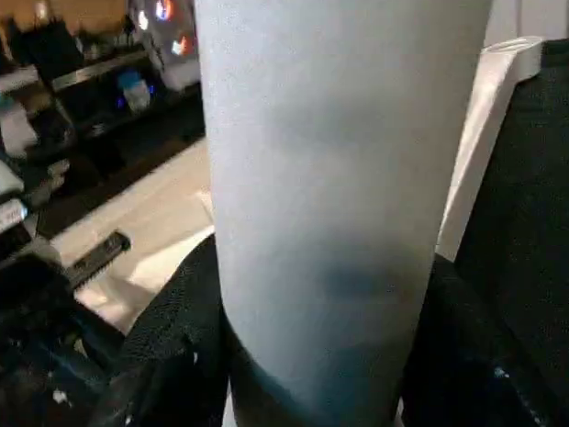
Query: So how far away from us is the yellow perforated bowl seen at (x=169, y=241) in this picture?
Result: not in frame
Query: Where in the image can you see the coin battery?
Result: not in this picture
Query: Point to a tube, then give the depth in centimeters.
Result: (x=328, y=178), 5.6 centimeters
